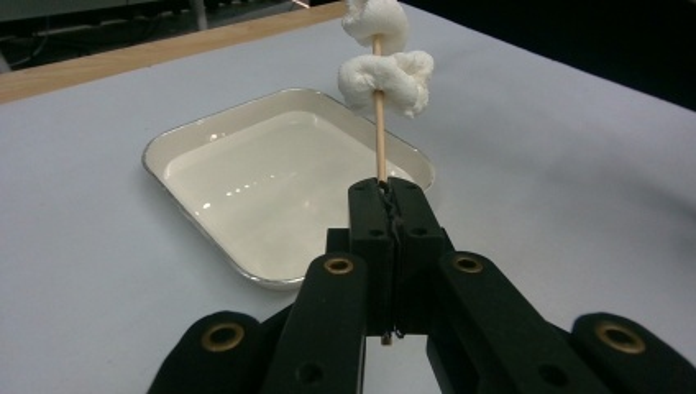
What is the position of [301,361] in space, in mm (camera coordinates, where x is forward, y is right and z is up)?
(50, -7, -23)

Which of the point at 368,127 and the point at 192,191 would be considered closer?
the point at 192,191

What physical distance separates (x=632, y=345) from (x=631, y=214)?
265mm

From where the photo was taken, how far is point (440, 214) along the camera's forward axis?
24.1 cm

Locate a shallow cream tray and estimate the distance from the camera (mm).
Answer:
(197, 143), 258 mm

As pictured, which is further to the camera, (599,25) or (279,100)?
(599,25)

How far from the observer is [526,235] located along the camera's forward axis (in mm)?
236

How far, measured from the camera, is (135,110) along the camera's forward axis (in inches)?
11.28

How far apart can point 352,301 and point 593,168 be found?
0.316m

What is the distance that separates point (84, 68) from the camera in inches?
14.28

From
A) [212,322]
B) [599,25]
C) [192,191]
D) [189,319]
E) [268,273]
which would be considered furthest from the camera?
[599,25]

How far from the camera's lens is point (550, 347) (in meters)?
0.052

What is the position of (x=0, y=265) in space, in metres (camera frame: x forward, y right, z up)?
(0.182, -0.178, -0.035)

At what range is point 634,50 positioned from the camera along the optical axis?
68.5cm

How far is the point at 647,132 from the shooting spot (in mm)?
352

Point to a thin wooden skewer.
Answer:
[378, 137]

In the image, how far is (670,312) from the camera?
20.5 centimetres

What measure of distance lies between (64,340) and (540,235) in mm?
271

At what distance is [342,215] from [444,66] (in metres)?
0.268
